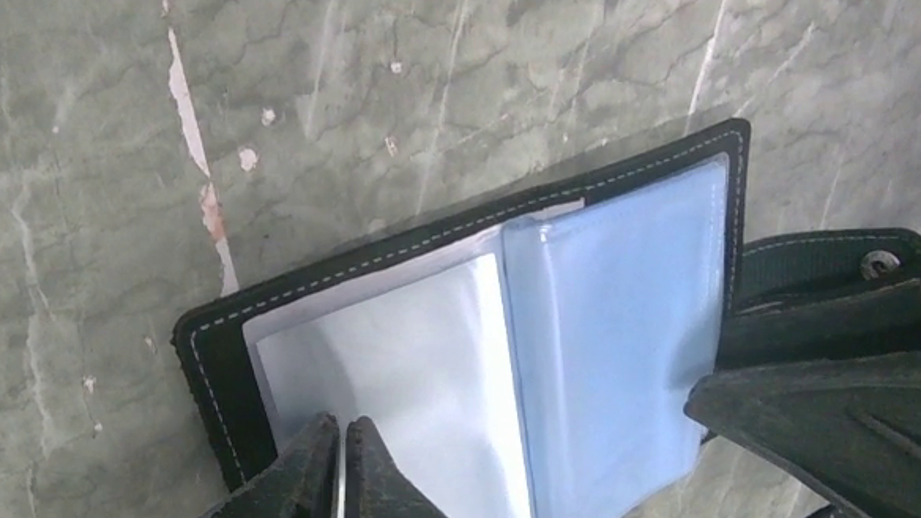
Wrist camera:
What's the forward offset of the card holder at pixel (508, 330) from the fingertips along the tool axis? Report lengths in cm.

2.8 centimetres.

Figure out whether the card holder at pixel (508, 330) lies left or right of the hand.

Right.

